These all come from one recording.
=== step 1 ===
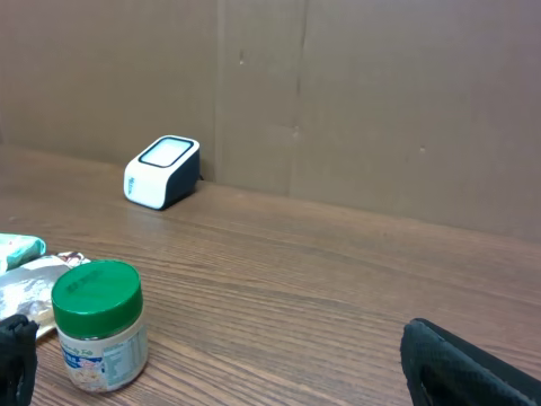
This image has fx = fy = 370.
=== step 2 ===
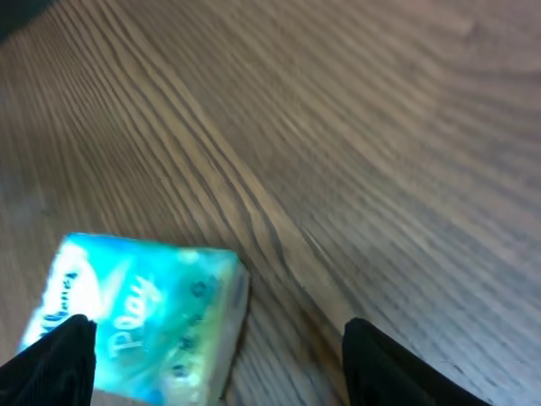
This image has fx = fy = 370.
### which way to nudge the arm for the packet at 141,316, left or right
left

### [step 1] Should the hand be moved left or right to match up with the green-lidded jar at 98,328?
left

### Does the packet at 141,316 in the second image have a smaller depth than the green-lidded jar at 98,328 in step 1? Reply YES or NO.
YES

